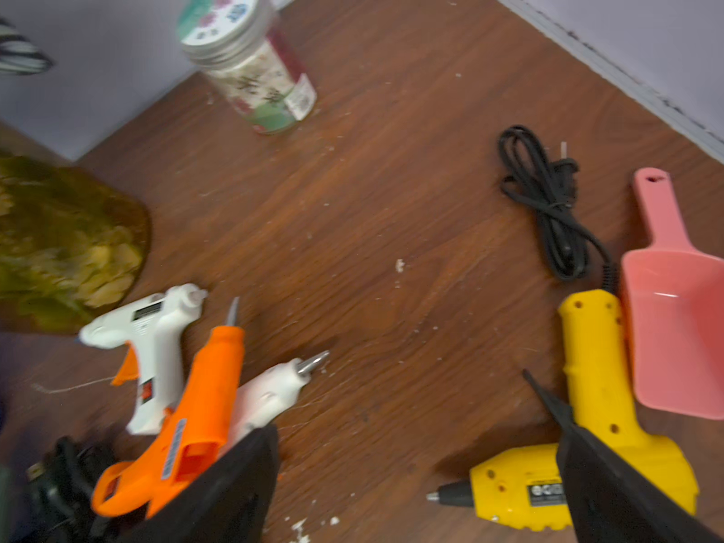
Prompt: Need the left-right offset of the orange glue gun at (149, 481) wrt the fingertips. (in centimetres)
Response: 16.2 cm to the left, roughly.

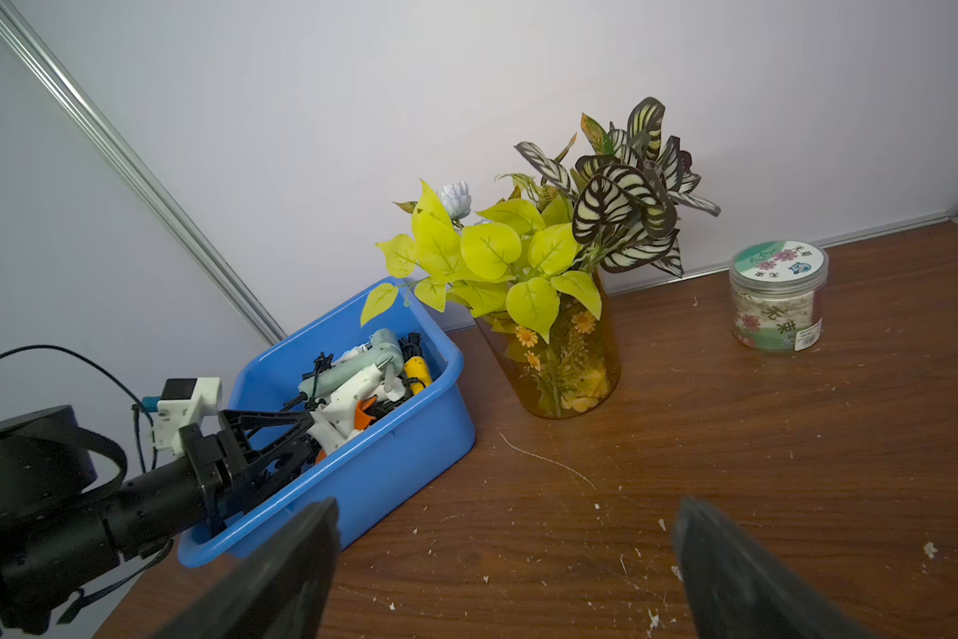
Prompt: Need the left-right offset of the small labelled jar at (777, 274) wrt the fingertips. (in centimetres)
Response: 28.2 cm to the right, roughly.

